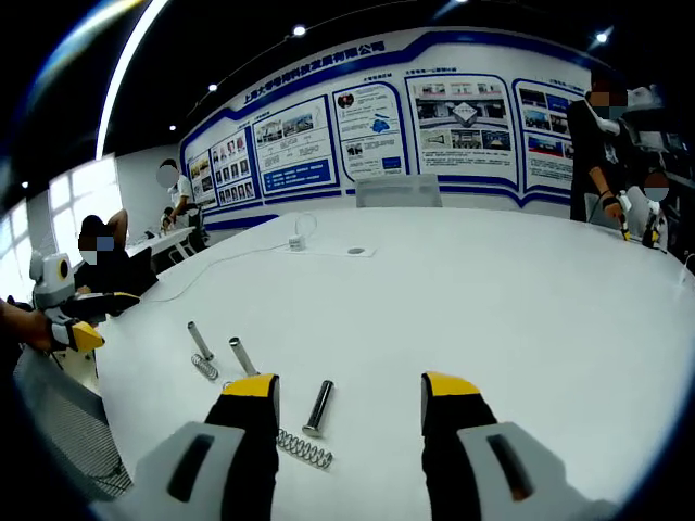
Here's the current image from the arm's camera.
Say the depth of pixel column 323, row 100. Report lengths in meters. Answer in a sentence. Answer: Pixel column 323, row 100 appears at a camera distance of 1.9 m.
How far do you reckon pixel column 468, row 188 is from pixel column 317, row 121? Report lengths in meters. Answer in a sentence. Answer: The actual distance between pixel column 468, row 188 and pixel column 317, row 121 is close to 1.7 m.
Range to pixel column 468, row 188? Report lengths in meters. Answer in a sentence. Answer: Seen from the camera, pixel column 468, row 188 lies at a depth of 1.8 m.
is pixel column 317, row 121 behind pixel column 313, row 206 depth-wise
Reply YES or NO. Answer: NO.
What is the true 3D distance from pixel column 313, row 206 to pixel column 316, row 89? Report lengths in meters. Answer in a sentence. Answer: distance from pixel column 313, row 206 to pixel column 316, row 89 is roughly 1.4 m
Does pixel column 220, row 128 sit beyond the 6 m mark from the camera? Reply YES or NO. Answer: NO.
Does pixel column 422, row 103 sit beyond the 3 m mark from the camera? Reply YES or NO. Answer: NO.
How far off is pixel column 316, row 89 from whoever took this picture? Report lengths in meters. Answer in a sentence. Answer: Along the camera's viewing axis, pixel column 316, row 89 is 1.9 m out.
